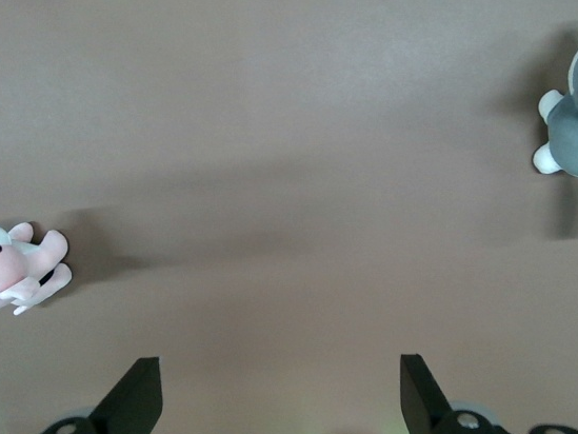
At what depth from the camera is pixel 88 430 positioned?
10.6 centimetres

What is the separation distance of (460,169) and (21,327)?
29.45 inches

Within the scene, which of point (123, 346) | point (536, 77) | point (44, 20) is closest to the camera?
point (536, 77)

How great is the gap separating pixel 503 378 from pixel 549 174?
338 millimetres

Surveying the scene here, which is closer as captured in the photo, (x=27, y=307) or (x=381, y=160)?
(x=381, y=160)

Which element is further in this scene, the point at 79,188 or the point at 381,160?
the point at 79,188

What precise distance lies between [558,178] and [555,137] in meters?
0.085

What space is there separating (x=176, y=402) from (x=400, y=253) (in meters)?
0.463

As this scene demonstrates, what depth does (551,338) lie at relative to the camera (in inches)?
24.47

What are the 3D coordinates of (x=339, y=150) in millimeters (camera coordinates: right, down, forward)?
(72, -95, 576)

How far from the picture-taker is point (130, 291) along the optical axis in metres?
0.664

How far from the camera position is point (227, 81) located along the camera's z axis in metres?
0.566

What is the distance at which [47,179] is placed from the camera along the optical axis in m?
0.626

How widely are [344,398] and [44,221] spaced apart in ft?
1.837

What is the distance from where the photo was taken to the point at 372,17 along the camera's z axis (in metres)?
0.527

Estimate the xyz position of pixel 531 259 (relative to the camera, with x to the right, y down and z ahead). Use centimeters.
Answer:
(36.3, 6.4, 59.2)

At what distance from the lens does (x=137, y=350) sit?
0.692 meters

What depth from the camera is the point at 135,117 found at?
59.0 cm

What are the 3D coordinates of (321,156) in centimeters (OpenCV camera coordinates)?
(4.7, -8.6, 58.1)

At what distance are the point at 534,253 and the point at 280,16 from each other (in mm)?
498

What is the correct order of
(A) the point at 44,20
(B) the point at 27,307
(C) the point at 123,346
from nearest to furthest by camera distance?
1. (A) the point at 44,20
2. (B) the point at 27,307
3. (C) the point at 123,346

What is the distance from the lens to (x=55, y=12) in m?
0.563

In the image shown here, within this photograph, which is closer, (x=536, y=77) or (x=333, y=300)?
(x=536, y=77)
